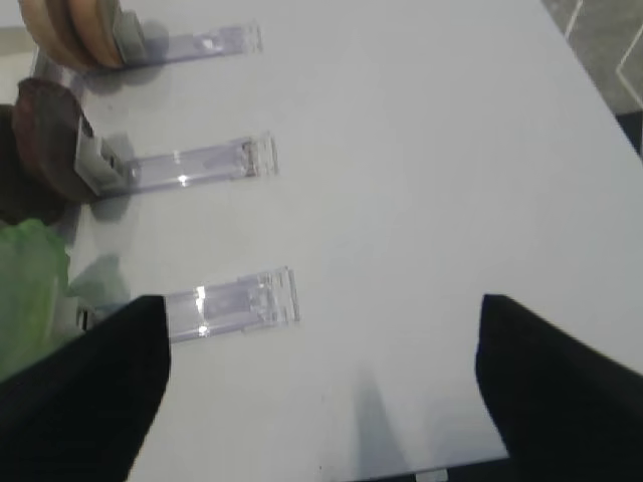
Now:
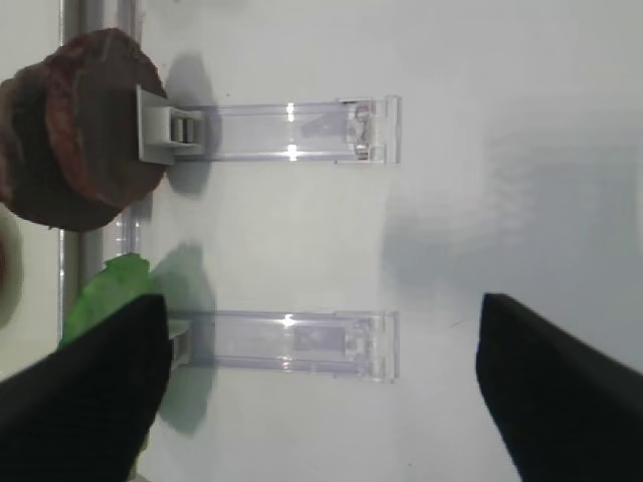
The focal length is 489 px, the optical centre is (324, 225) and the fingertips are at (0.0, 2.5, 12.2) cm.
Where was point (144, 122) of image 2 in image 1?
[81, 146]
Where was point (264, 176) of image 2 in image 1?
[175, 197]
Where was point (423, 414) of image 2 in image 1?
[326, 345]
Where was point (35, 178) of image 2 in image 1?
out of view
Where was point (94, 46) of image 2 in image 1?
[54, 86]
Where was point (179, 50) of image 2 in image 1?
[112, 132]
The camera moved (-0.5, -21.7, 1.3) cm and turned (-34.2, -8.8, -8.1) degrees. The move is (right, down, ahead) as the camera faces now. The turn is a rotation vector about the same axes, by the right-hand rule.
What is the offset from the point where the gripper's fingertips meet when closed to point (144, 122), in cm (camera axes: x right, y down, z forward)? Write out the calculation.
Match in image 1: (81, 146)
Lens distortion: small
Without the rotation = (81, 146) rotated by (34.2, 8.8, 8.1) degrees = (142, -259)
Shift in y = -259 - 122 = -381 px
Pixels from centre = -259 - 225 = -484 px
Depth = (focal length * move down - pixels from centre * move ahead) / shift = (489 * (-21.7) - (-484) * 1.3) / (-381) = (-10611.3 - (-629.2)) / (-381) = -9982.1 / (-381) = 26.2 cm
Right of the camera = (x - centre x) * depth / focal length = (144 - 324) * 26.2 / 489 = -9.6 cm
Down from the camera = (y - centre y) * depth / focal length = (122 - 225) * 26.2 / 489 = -5.5 cm
From the fingertips = (right, down, depth) - fingertips = (-9.6, -5.5, 26.2) - (0.0, 2.5, 12.2) = (-9.6, -8.0, 14.0) cm
If I closed now, would that point be between the fingertips? no
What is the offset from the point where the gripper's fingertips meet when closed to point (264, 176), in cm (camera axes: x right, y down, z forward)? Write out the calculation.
Match in image 1: (175, 197)
Lens distortion: small
Without the rotation = (175, 197) rotated by (34.2, 8.8, 8.1) degrees = (259, -164)
Shift in y = -164 - 176 = -340 px
Pixels from centre = -164 - 225 = -389 px
Depth = (focal length * move down - pixels from centre * move ahead) / shift = (489 * (-21.7) - (-389) * 1.3) / (-340) = (-10611.3 - (-505.7)) / (-340) = -10105.6 / (-340) = 29.7 cm
Right of the camera = (x - centre x) * depth / focal length = (264 - 324) * 29.7 / 489 = -3.6 cm
Down from the camera = (y - centre y) * depth / focal length = (176 - 225) * 29.7 / 489 = -3.0 cm
From the fingertips = (right, down, depth) - fingertips = (-3.6, -3.0, 29.7) - (0.0, 2.5, 12.2) = (-3.6, -5.5, 17.5) cm
If I closed now, would that point be between the fingertips? no
